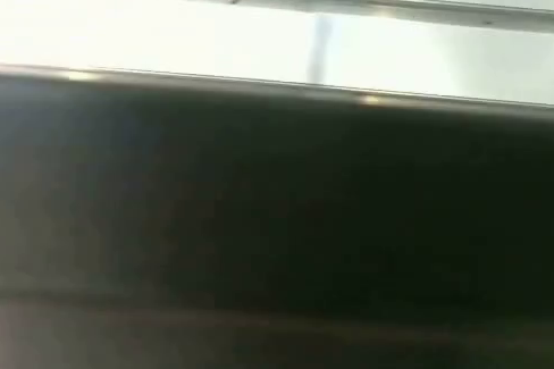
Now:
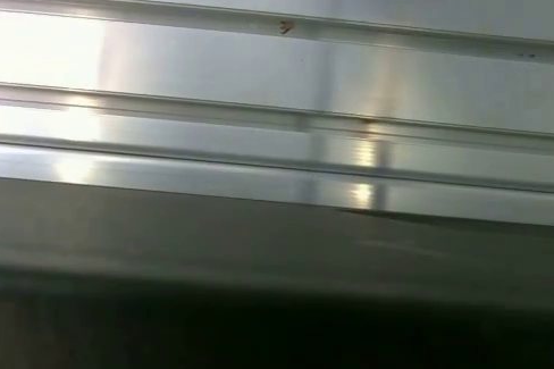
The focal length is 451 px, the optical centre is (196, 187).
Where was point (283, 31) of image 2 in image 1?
[232, 1]
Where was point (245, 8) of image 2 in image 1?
out of view
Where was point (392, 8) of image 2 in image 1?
out of view
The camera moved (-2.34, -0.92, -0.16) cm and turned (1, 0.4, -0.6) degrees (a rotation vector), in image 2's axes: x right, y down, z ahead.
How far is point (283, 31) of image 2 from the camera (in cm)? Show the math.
In image 1: (232, 1)
Lens distortion: small
With the camera's turn undone = (232, 1) rotated by (-1, -0.4, 0.6) degrees = (230, 11)
Shift in x = 230 − 283 = -53 px
Pixels from centre = 230 − 196 = 34 px
Depth = (focal length × move right − pixels from centre × move ahead) ÷ shift = (451 × (-2.34) − 34 × (-0.16)) ÷ (-53) = (-1055.34 − (-5.44)) ÷ (-53) = -1049.9 ÷ (-53) = 19.8 cm
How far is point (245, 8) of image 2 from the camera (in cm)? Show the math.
In image 1: out of view, so can't triangulate
Depth by eye ≈ 19.6 cm
